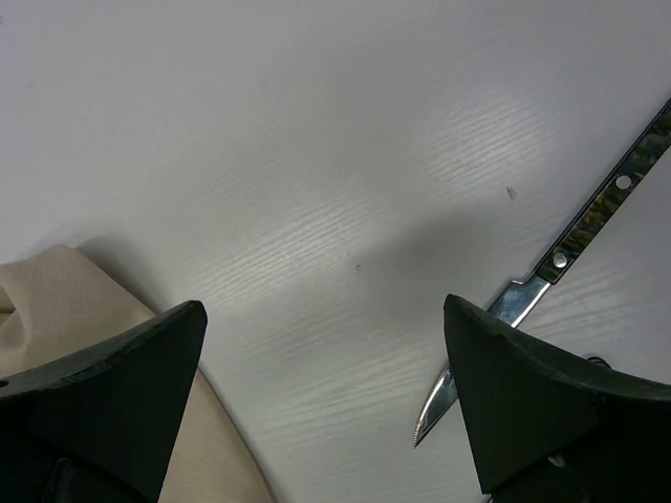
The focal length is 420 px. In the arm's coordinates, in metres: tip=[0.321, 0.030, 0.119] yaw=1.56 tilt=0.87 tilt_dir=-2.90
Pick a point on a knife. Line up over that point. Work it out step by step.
Knife: at (516, 301)
Where the gripper would land: (376, 280)
Error right in the image ≈ 0.076 m
Error up in the image ≈ -0.009 m
Image right, in the arm's axes = (cos(yaw), sin(yaw)) = (cos(1.56), sin(1.56)) = (0.011, 1.000)
Image up, in the arm's axes = (-sin(yaw), cos(yaw)) = (-1.000, 0.011)
Move = error right * image right + error up * image up = 0.076 * (0.011, 1.000) + (-0.009) * (-1.000, 0.011) = (0.010, 0.076) m
Target = tip + move = (0.321, 0.030) + (0.010, 0.076) = (0.331, 0.106) m
Length of the move = sqrt(0.010^2 + 0.076^2) = 0.077 m
Lined up before the move (within 0.02 m)? 0.077 >= 0.02, so no
